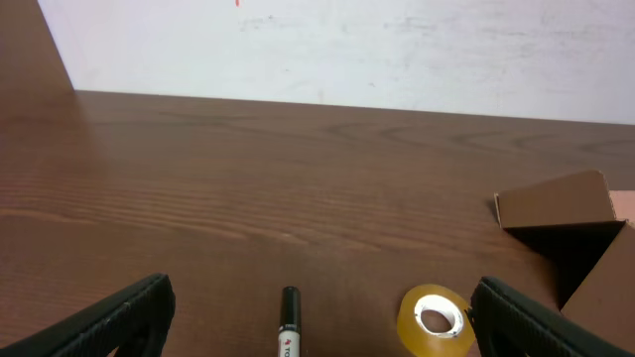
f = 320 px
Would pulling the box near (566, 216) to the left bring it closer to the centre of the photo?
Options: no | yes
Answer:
yes
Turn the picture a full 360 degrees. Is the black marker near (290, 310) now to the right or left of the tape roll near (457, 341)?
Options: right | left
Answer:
left
